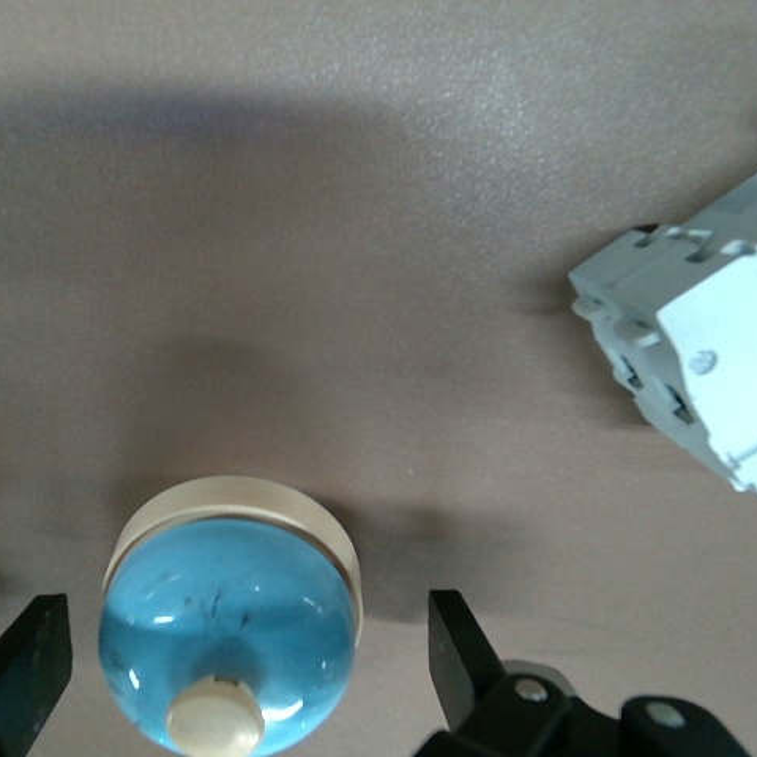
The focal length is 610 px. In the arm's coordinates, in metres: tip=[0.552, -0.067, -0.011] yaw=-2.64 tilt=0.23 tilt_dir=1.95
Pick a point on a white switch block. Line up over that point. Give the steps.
White switch block: at (704, 372)
Going straight down, the gripper lands at: (248, 603)
Offset right in the image ~ 0.081 m
Offset up in the image ~ 0.079 m
Image right, in the arm's axes = (cos(yaw), sin(yaw)) = (cos(-2.64), sin(-2.64)) = (-0.877, -0.481)
Image up, in the arm's axes = (-sin(yaw), cos(yaw)) = (0.481, -0.877)
Move = offset right * image right + offset up * image up = 0.081 * (-0.877, -0.481) + 0.079 * (0.481, -0.877) = (-0.033, -0.108) m
New position = tip + move = (0.552, -0.067) + (-0.033, -0.108) = (0.519, -0.175) m
Distance to move = sqrt((-0.033)**2 + (-0.108)**2) = 0.113 m
Lined up before the move (within 0.02 m)? 0.113 >= 0.02, so no
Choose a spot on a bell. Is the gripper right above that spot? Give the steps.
Bell: at (226, 631)
Going straight down, the gripper lands at: (248, 603)
Offset right in the image ~ -0.001 m
Offset up in the image ~ 0.025 m, after correcting for the viewing angle (in raw pixels, the point is below the landing spot)
Image right, in the arm's axes = (cos(yaw), sin(yaw)) = (cos(-2.64), sin(-2.64)) = (-0.877, -0.481)
Image up, in the arm's axes = (-sin(yaw), cos(yaw)) = (0.481, -0.877)
Move = offset right * image right + offset up * image up = -0.001 * (-0.877, -0.481) + 0.025 * (0.481, -0.877) = (0.013, -0.021) m
New position = tip + move = (0.552, -0.067) + (0.013, -0.021) = (0.565, -0.088) m
Distance to move = sqrt(0.013**2 + (-0.021)**2) = 0.025 m
Lined up (within 0.02 m)? 0.025 >= 0.02, so no
